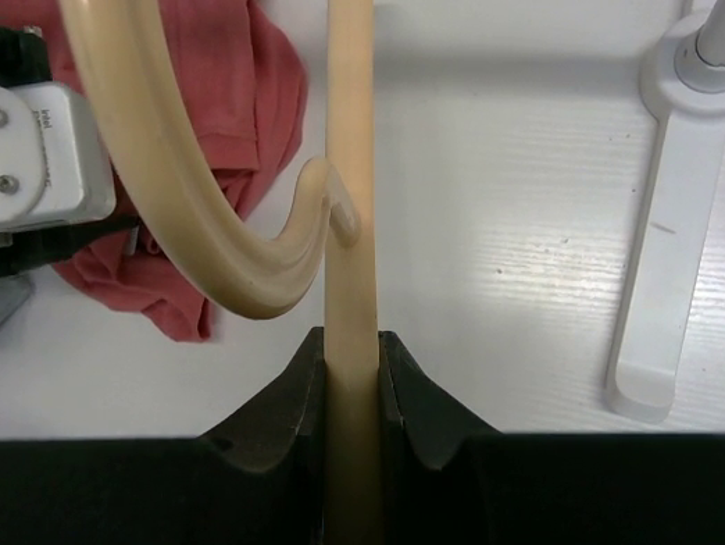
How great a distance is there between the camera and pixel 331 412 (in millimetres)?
110

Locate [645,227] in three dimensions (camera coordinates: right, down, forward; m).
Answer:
(0.149, -0.024, 0.286)

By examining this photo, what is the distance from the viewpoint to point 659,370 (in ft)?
0.908

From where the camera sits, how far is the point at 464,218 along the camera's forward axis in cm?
32.7

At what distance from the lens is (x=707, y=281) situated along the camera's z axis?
0.290m

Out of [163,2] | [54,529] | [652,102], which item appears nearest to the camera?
[54,529]

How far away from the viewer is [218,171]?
13.35 inches

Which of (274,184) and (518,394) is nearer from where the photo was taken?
(518,394)

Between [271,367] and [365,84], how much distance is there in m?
0.252

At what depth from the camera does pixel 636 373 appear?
0.279m

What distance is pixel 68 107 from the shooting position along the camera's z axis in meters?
0.159

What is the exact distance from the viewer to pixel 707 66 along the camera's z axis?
0.855ft

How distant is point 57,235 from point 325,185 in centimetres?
16.2

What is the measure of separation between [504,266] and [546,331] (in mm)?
44

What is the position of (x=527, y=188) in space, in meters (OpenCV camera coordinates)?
(0.096, -0.049, 0.318)

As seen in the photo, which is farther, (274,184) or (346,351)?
(274,184)

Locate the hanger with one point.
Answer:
[350, 128]

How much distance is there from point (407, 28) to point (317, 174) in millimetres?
282
